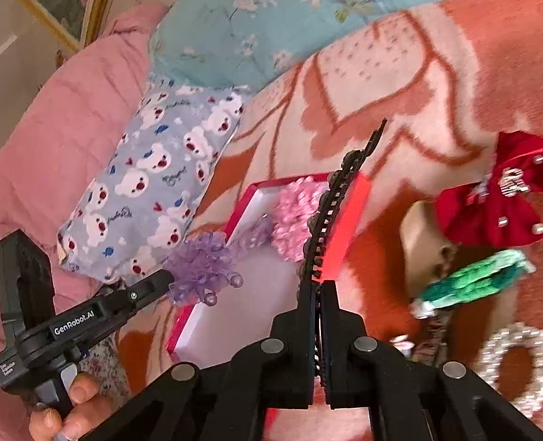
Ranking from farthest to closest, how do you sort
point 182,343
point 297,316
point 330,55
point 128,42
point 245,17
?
point 128,42 > point 245,17 > point 330,55 > point 182,343 > point 297,316

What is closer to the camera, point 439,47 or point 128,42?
point 439,47

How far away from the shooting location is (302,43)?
47.4cm

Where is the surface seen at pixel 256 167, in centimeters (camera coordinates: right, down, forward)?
(-2.8, -9.7, 52.7)

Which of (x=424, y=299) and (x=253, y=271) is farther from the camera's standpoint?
(x=253, y=271)

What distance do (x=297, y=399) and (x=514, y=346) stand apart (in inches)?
5.83

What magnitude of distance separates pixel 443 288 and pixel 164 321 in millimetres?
463

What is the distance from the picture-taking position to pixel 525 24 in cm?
18.4

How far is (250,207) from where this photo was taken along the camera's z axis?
446 millimetres

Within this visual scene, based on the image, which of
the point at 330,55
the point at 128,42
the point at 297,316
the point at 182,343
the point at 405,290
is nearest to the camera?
the point at 297,316

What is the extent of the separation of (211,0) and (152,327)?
2.163 ft

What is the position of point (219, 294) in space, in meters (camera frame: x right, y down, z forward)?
(-0.075, 0.103, 0.394)

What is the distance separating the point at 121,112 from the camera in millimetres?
651

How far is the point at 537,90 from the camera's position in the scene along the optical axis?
17.2 cm

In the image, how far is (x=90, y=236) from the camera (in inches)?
21.08

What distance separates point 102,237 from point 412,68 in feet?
2.091

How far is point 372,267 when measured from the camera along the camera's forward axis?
0.251m

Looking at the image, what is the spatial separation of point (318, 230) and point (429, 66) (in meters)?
0.325

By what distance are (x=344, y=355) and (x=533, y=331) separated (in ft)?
0.441

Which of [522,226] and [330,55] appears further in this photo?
[330,55]

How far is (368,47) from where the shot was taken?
0.372 meters

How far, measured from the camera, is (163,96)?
2.100 ft

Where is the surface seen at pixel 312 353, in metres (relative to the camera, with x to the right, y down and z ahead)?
(0.012, 0.041, 0.082)
